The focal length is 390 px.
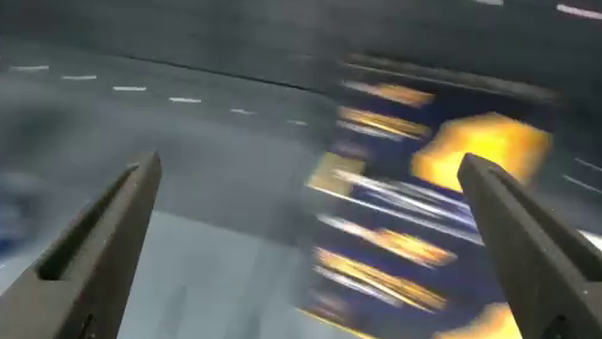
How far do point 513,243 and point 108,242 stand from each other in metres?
0.094

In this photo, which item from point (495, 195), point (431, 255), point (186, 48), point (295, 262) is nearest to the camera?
point (495, 195)

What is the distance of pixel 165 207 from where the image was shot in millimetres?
333

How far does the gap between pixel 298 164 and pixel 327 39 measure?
0.126 meters

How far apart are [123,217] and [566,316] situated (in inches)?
3.82

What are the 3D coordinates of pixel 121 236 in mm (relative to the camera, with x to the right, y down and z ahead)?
(-43, 16, 90)

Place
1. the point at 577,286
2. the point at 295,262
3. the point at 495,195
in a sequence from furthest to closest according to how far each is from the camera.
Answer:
the point at 295,262 → the point at 495,195 → the point at 577,286

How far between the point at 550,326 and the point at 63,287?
0.320 ft

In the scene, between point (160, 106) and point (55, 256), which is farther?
point (160, 106)

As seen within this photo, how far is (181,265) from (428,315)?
173 mm

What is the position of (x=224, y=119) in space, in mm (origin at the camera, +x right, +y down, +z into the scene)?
(-92, -59, 461)

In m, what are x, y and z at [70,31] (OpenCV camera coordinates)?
(-0.271, -0.162, 0.445)

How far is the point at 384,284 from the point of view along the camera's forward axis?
8.76 inches

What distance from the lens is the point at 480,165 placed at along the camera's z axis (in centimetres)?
11.5

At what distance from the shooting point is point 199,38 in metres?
0.408

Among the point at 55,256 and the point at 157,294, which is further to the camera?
the point at 157,294

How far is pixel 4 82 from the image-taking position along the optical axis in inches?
18.50

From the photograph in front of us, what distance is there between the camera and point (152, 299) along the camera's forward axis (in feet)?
0.851

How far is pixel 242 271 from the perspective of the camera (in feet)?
0.941

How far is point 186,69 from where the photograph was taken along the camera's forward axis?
434 millimetres

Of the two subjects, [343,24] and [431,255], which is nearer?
[431,255]

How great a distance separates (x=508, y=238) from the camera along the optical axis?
0.098 metres

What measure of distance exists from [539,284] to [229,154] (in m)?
0.351
